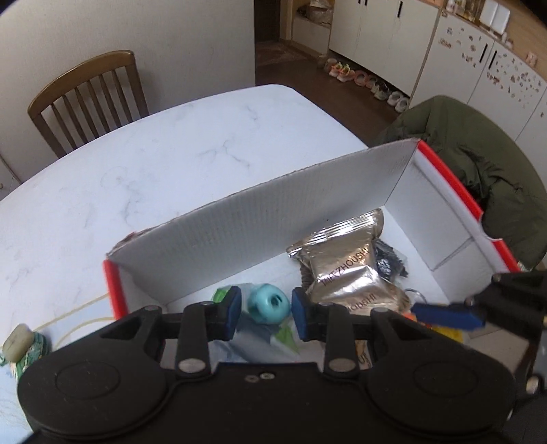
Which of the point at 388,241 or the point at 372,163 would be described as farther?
the point at 388,241

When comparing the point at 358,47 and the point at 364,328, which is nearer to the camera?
the point at 364,328

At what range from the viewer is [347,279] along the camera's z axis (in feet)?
0.600

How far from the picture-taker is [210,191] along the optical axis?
294 millimetres

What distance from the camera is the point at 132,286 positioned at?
0.151 metres

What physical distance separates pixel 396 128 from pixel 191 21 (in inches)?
34.01

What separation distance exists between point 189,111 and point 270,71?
197.5 cm

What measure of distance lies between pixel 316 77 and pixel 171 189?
6.981 feet

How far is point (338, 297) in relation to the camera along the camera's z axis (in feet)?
0.593

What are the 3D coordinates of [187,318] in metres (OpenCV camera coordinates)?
(-0.030, 0.032, 0.088)

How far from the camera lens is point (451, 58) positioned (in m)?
0.997

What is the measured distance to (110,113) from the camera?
775 millimetres

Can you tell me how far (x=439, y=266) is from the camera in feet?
0.752

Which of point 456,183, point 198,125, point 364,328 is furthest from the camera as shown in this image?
point 198,125

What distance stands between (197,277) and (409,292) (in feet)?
0.696

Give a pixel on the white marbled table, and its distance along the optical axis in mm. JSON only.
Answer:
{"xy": [164, 164], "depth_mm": 318}

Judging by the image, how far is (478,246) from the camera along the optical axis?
171mm

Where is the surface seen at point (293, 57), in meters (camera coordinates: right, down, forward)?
(0.250, -1.763, 2.103)

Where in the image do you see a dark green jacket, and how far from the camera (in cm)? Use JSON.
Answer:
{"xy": [479, 164], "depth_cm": 43.4}

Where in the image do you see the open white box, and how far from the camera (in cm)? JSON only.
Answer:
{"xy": [403, 191], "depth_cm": 24.7}
